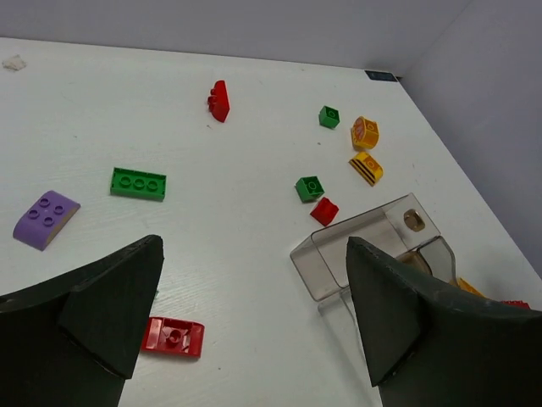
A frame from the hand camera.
Query: To make the purple brick seen at (42, 222) bump the green brick seen at (129, 182) by a sideways shove, should the shove go rightward or leftward, as the camera sees it?
Result: rightward
Query: Which way does the green brick seen at (129, 182) slide in the picture if it's pulled toward the purple brick seen at (42, 222), left or right?
Result: left
